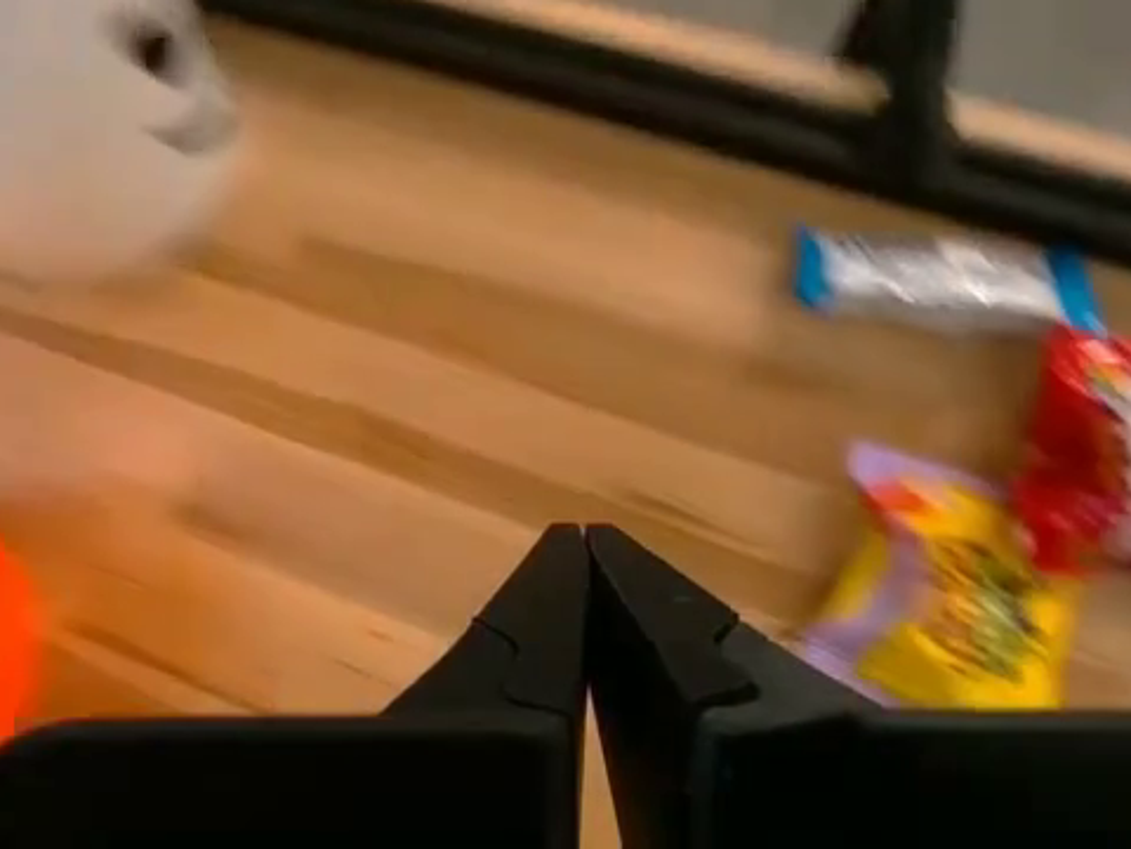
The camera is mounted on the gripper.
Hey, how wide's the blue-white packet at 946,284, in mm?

28 mm.

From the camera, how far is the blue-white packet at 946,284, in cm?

23.0 cm.

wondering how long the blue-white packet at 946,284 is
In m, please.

0.089 m.

